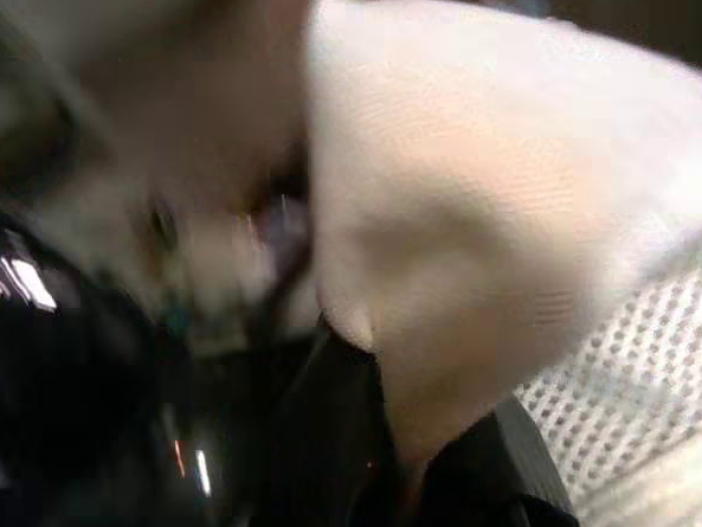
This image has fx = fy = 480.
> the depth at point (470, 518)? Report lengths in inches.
2.3 in
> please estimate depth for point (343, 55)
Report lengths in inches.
2.6 in
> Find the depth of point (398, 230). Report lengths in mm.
62 mm
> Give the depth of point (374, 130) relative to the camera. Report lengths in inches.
2.4 in
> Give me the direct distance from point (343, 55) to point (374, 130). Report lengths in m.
0.013 m
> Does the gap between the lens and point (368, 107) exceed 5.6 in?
no
